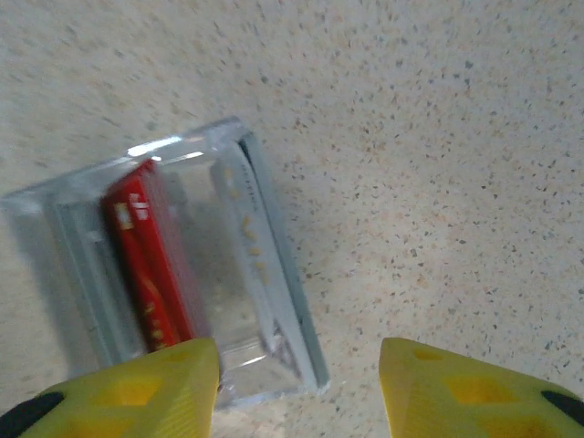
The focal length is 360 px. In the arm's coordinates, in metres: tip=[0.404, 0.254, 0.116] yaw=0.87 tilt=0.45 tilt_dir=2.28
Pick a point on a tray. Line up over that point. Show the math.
Tray: pixel (287, 301)
Where the gripper would land: (292, 326)
Offset right in the picture ≈ -0.001 m
Offset up in the picture ≈ 0.008 m
Picture right, in the arm's axes = (cos(yaw), sin(yaw)) = (cos(0.87), sin(0.87)) = (0.645, 0.764)
Picture up, in the arm's axes = (-sin(yaw), cos(yaw)) = (-0.764, 0.645)
Move = offset right · picture right + offset up · picture up = -0.001 · (0.645, 0.764) + 0.008 · (-0.764, 0.645) = (-0.007, 0.004) m
New position = tip + move = (0.404, 0.254) + (-0.007, 0.004) = (0.397, 0.258) m
Distance to move = √((-0.007)² + 0.004²) = 0.008 m
Lined up before moving (within 0.02 m)? 0.008 < 0.02, so yes
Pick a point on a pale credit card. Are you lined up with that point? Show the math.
Pale credit card: pixel (250, 235)
Where the gripper would land: (292, 326)
Offset right in the picture ≈ -0.014 m
Offset up in the picture ≈ 0.029 m
Picture right, in the arm's axes = (cos(yaw), sin(yaw)) = (cos(0.87), sin(0.87)) = (0.645, 0.764)
Picture up, in the arm's axes = (-sin(yaw), cos(yaw)) = (-0.764, 0.645)
Move = offset right · picture right + offset up · picture up = -0.014 · (0.645, 0.764) + 0.029 · (-0.764, 0.645) = (-0.031, 0.008) m
New position = tip + move = (0.404, 0.254) + (-0.031, 0.008) = (0.373, 0.262) m
Distance to move = √((-0.031)² + 0.008²) = 0.032 m
Lined up (within 0.02 m)? 0.032 ≥ 0.02, so no
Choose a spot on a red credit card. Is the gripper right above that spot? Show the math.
Red credit card: pixel (146, 265)
Where the gripper would land: (292, 326)
Offset right in the picture ≈ -0.055 m
Offset up in the picture ≈ 0.017 m
Picture right, in the arm's axes = (cos(yaw), sin(yaw)) = (cos(0.87), sin(0.87)) = (0.645, 0.764)
Picture up, in the arm's axes = (-sin(yaw), cos(yaw)) = (-0.764, 0.645)
Move = offset right · picture right + offset up · picture up = -0.055 · (0.645, 0.764) + 0.017 · (-0.764, 0.645) = (-0.048, -0.031) m
New position = tip + move = (0.404, 0.254) + (-0.048, -0.031) = (0.356, 0.223) m
Distance to move = √((-0.048)² + (-0.031)²) = 0.057 m
Lined up (within 0.02 m)? 0.057 ≥ 0.02, so no
